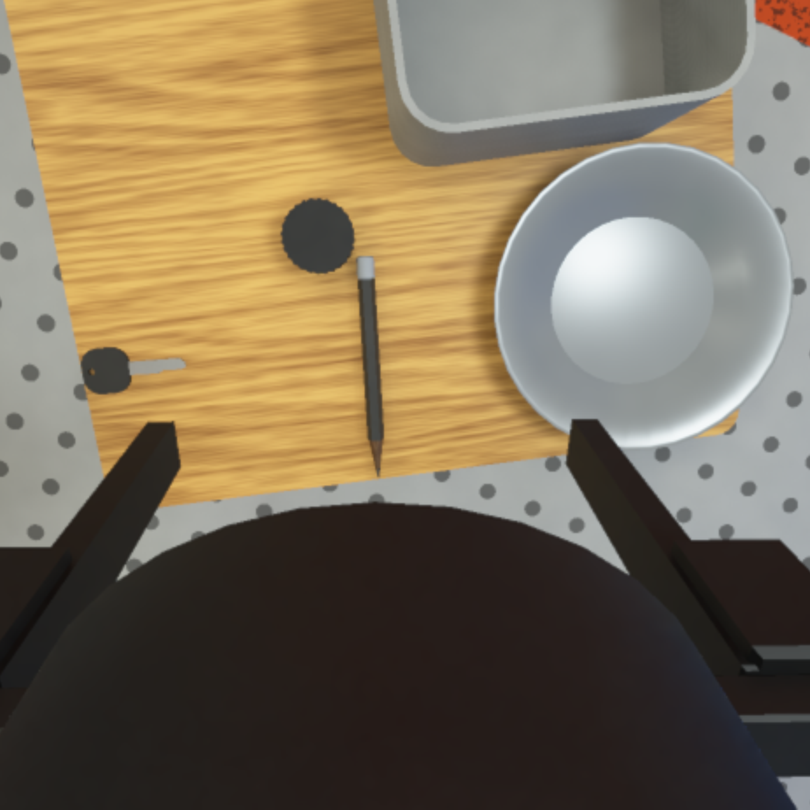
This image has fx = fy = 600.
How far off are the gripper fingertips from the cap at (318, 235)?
23.3 cm

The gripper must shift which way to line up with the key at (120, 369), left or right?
left

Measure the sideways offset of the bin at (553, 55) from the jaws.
right by 10.3 cm

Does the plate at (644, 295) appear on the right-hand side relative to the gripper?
yes

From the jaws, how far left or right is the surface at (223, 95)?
left by 8.4 cm

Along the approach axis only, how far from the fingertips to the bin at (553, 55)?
27.2 cm

